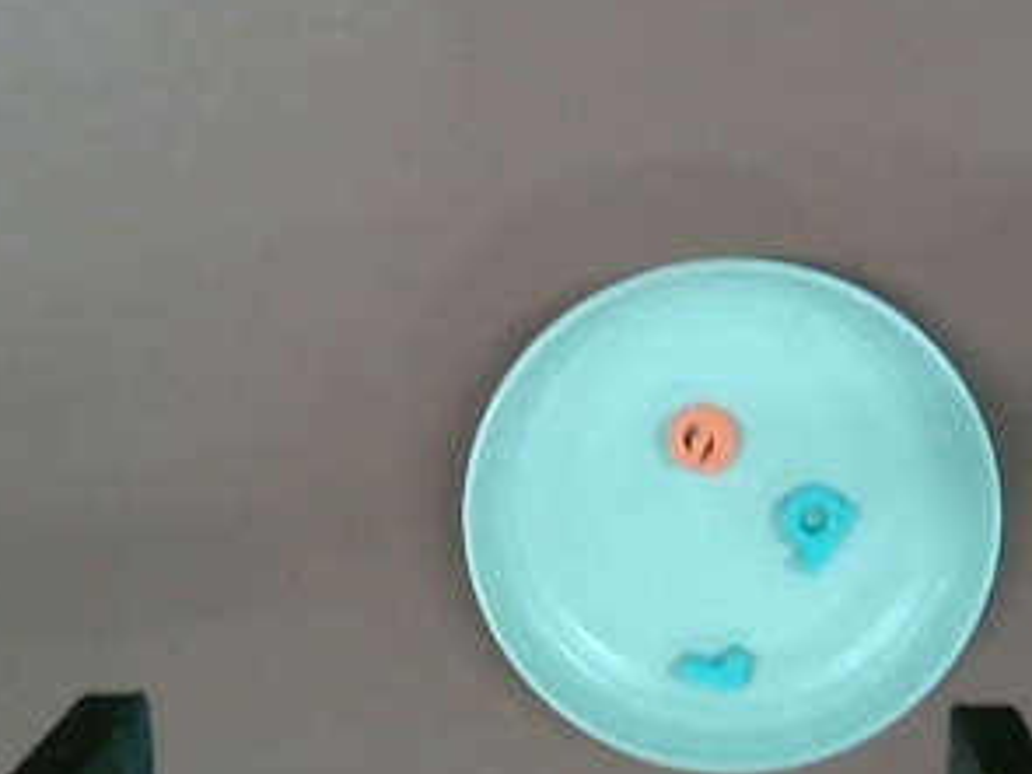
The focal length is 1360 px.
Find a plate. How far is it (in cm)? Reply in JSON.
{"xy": [732, 481], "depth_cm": 51.9}
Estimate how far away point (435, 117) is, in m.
0.503
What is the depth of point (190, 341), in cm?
51.9
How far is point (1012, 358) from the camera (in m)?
0.511
